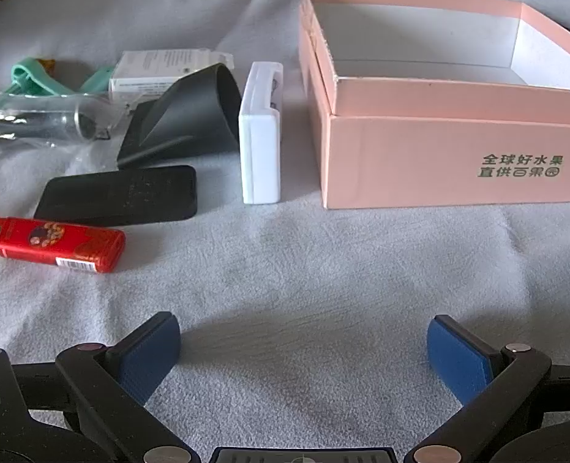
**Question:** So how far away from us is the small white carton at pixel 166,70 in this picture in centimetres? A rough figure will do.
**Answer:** Approximately 28 cm.

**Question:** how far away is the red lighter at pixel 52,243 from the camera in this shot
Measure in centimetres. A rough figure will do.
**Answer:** Approximately 18 cm.

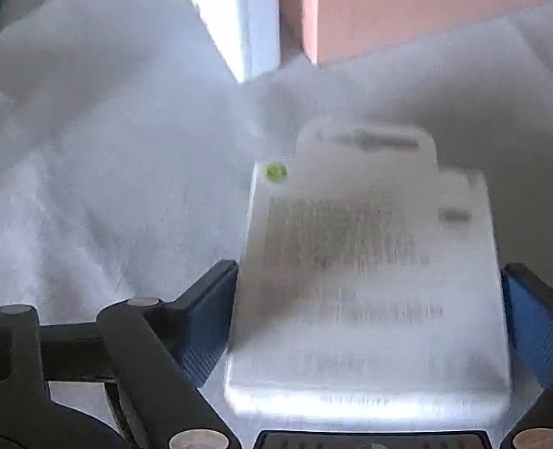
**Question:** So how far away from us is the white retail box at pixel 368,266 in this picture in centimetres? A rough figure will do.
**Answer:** Approximately 13 cm.

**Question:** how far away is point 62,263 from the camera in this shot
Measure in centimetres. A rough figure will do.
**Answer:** Approximately 17 cm.

